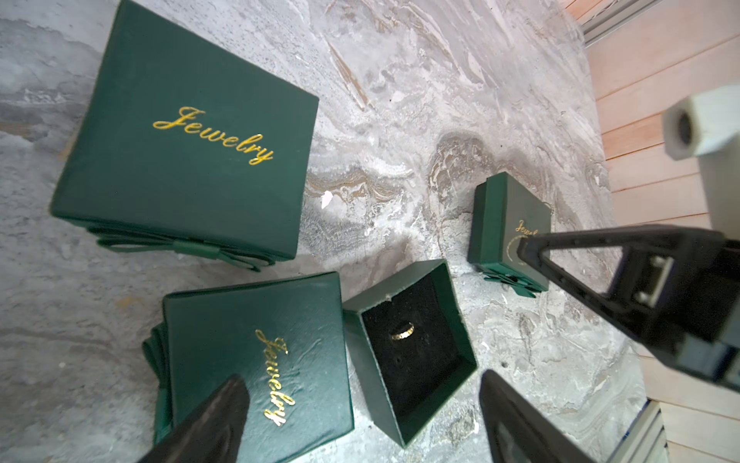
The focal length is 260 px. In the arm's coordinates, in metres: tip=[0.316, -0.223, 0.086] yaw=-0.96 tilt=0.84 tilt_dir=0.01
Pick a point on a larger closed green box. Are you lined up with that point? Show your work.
Larger closed green box: pixel (188, 160)
Where the gripper would land, going straight down: (312, 355)
Error right in the picture ~ -0.062 m
Error up in the picture ~ 0.080 m
Picture right, in the arm's axes = (cos(yaw), sin(yaw)) = (cos(-0.96), sin(-0.96)) = (0.574, -0.819)
Picture up, in the arm's axes = (-sin(yaw), cos(yaw)) = (0.819, 0.574)
Move = error right * picture right + error up * picture up = -0.062 * (0.574, -0.819) + 0.080 * (0.819, 0.574) = (0.030, 0.097) m
Goal = tip + move = (0.316, -0.223) + (0.030, 0.097) = (0.346, -0.126) m
Length of the move = sqrt(0.030**2 + 0.097**2) = 0.102 m
Lined up (within 0.02 m)? 0.102 >= 0.02, so no
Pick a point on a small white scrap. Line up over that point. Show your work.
Small white scrap: pixel (326, 199)
Where the gripper would land, going straight down: (312, 355)
Error right in the picture ~ 0.015 m
Error up in the picture ~ 0.089 m
Picture right, in the arm's axes = (cos(yaw), sin(yaw)) = (cos(-0.96), sin(-0.96)) = (0.574, -0.819)
Picture up, in the arm's axes = (-sin(yaw), cos(yaw)) = (0.819, 0.574)
Move = error right * picture right + error up * picture up = 0.015 * (0.574, -0.819) + 0.089 * (0.819, 0.574) = (0.082, 0.039) m
Goal = tip + move = (0.316, -0.223) + (0.082, 0.039) = (0.398, -0.184) m
Length of the move = sqrt(0.082**2 + 0.039**2) = 0.091 m
Lined up to begin with (within 0.02 m)? 0.091 >= 0.02, so no
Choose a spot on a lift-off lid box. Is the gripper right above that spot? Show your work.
Lift-off lid box: pixel (454, 304)
Where the gripper would land, going straight down: (312, 355)
Error right in the picture ~ 0.105 m
Error up in the picture ~ 0.022 m
Picture right, in the arm's axes = (cos(yaw), sin(yaw)) = (cos(-0.96), sin(-0.96)) = (0.574, -0.819)
Picture up, in the arm's axes = (-sin(yaw), cos(yaw)) = (0.819, 0.574)
Move = error right * picture right + error up * picture up = 0.105 * (0.574, -0.819) + 0.022 * (0.819, 0.574) = (0.078, -0.073) m
Goal = tip + move = (0.316, -0.223) + (0.078, -0.073) = (0.394, -0.296) m
Length of the move = sqrt(0.078**2 + (-0.073)**2) = 0.107 m
Lined up (within 0.02 m)? 0.107 >= 0.02, so no
